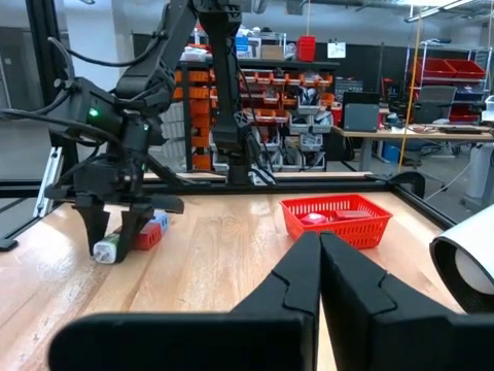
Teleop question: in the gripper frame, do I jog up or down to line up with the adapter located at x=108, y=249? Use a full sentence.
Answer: You'd move down.
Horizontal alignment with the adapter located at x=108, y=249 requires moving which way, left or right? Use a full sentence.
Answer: The adapter located at x=108, y=249 lies to the gripper's left.
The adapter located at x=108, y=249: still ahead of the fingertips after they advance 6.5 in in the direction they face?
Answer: yes
